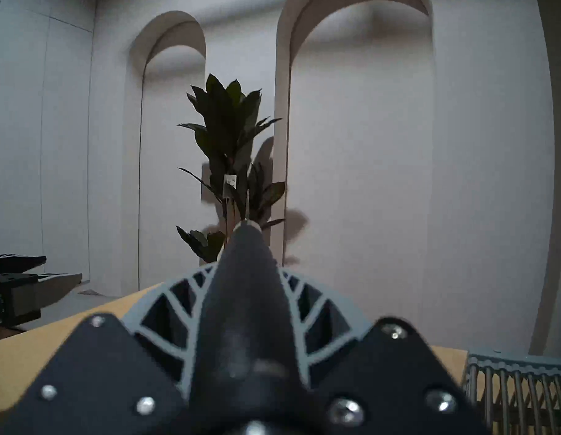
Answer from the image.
[request] How far away from the viewer does the spot at (314, 137) sit?
[reply] I'd estimate 1.72 m.
[request] How far into the scene is the spot at (536, 171), counting from the camera?
[reply] About 1.16 m.
[request] What is the true 3D distance from the spot at (12, 18) to the spot at (536, 171)?
[reply] Around 3.22 m.
[request] distance from camera to the spot at (112, 217)?
[reply] I'd estimate 2.23 m.
[request] Any idea how far the spot at (112, 217) is from the spot at (321, 277)?
[reply] That's roughly 1.66 m.
[request] Under 3 m from the camera, the spot at (12, 18)? Return a boolean.
[reply] true
[request] I'd like the distance from the camera to the spot at (321, 277).
[reply] It's about 1.80 m away.
